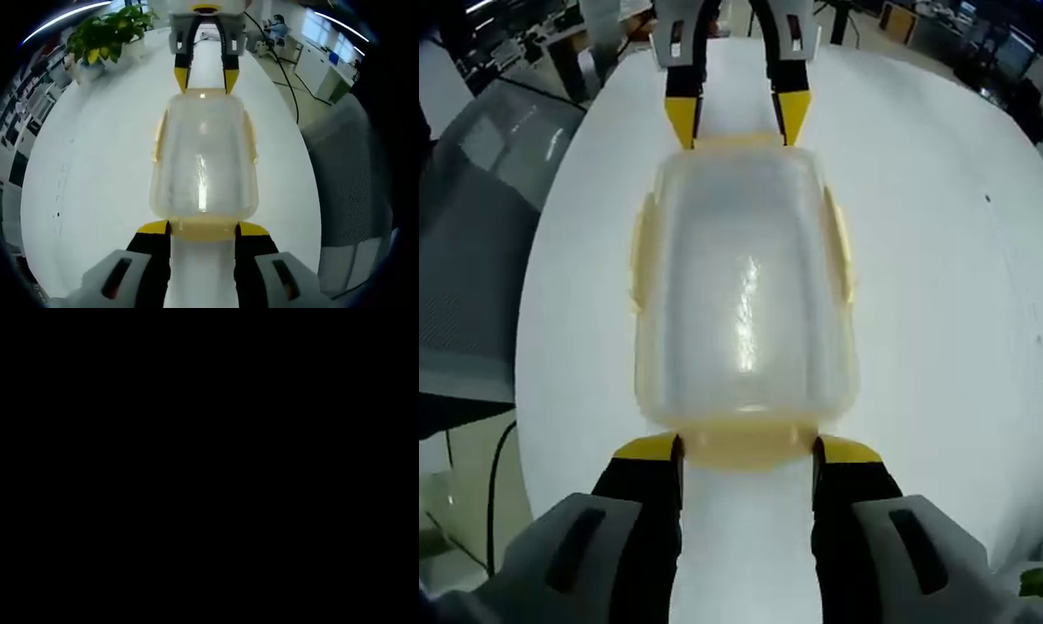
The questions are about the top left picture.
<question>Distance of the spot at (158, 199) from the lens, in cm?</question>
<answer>The spot at (158, 199) sits about 17.9 cm away.</answer>
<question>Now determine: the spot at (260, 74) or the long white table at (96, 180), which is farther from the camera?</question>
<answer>The spot at (260, 74), by depth.</answer>
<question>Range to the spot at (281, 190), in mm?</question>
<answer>Depth: 197 mm.</answer>
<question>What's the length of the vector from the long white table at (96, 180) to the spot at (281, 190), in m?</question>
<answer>About 0.346 m apart.</answer>
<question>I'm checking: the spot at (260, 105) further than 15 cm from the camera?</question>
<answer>yes</answer>
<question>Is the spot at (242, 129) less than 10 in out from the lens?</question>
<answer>yes</answer>
